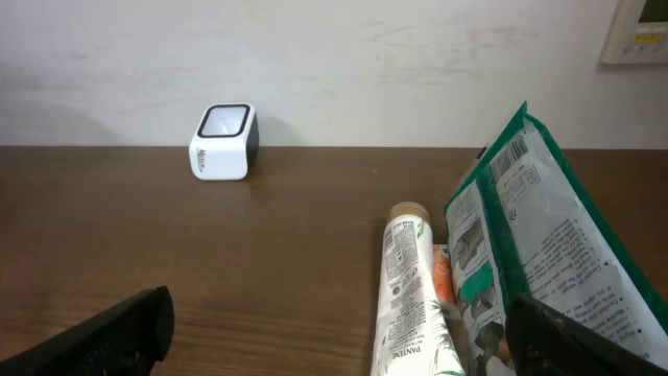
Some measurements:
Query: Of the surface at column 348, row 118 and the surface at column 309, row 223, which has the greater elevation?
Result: The surface at column 348, row 118.
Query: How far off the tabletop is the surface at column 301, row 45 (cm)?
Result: 17.8 cm.
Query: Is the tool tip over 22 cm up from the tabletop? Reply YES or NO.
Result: NO.
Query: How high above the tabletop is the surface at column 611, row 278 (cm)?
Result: 13.3 cm.
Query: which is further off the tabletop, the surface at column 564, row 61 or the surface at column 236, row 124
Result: The surface at column 564, row 61.
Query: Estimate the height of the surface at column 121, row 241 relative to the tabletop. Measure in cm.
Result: 0.0 cm.
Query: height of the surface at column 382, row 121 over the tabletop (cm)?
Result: 4.8 cm.
